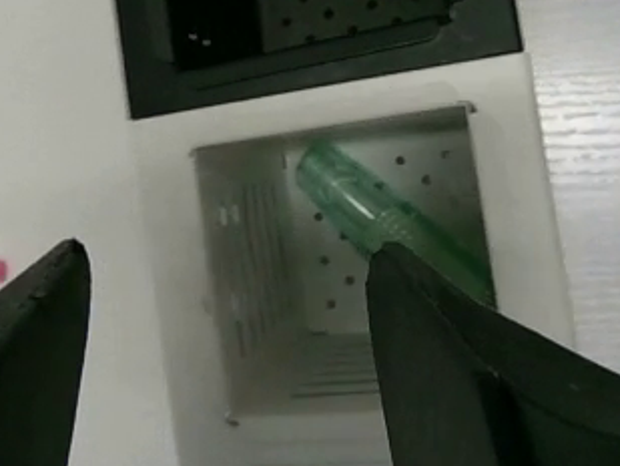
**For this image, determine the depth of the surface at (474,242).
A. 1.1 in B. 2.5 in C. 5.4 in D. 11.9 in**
D

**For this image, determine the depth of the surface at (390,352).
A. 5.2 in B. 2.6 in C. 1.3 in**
A

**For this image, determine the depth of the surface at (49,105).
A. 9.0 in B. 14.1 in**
B

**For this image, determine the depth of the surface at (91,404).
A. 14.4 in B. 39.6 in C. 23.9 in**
A

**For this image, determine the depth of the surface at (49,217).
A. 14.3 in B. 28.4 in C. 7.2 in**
A

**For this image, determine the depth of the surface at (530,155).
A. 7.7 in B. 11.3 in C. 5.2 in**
A

